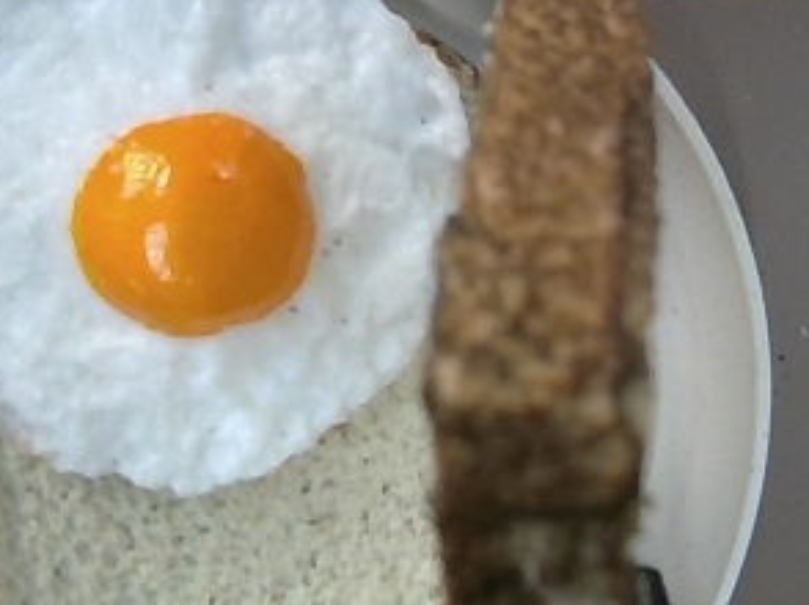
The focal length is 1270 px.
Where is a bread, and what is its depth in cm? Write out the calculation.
Pixel: (535, 386)
Endpoints: (431, 367), (648, 372)
Size in the image = sqrt((648 - 431)^2 + (372 - 367)^2) = 217 px
Actual size: about 1.4 cm
Depth = focal length * actual size / size in the image = 1270 * 1.4 / 217 = 8.2 cm
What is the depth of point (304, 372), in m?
0.21
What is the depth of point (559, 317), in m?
0.08
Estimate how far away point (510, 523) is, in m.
0.08
